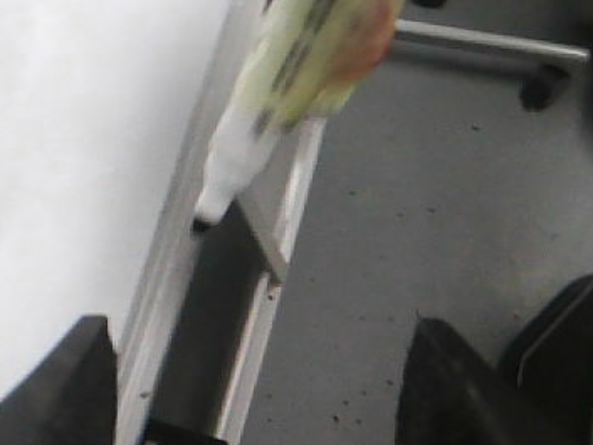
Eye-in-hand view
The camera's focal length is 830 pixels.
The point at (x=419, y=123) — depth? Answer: 1220 mm
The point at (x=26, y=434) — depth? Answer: 81 mm
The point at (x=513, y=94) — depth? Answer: 1224 mm
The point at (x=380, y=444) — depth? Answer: 1089 mm
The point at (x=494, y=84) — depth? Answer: 1230 mm
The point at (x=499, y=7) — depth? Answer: 1257 mm
